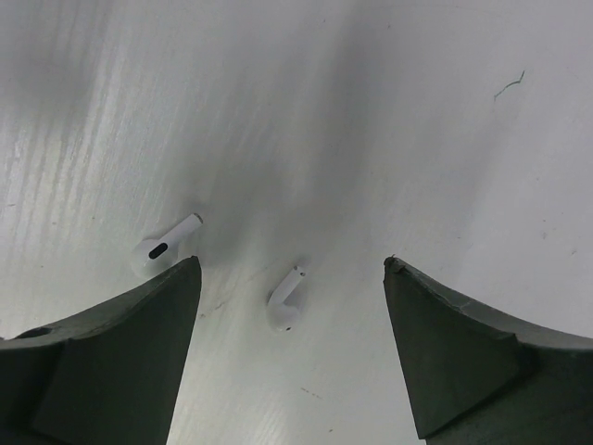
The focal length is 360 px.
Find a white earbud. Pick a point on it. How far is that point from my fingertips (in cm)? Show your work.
Where the fingertips would meet: pixel (292, 264), depth ≈ 14.9 cm
White earbud: pixel (283, 315), depth ≈ 16.7 cm
Ahead = object depth - fingertip depth = 16.7 - 14.9 = 1.8 cm
Right of the fingertips ≈ -0.4 cm
Down from the fingertips ≈ 2.6 cm
Straight-line distance = √(ahead² + right² + down²) = √(1.8² + (-0.4)² + 2.6²) = 3.2 cm
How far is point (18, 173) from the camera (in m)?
0.128
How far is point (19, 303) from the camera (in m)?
0.144
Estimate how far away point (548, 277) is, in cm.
20.3
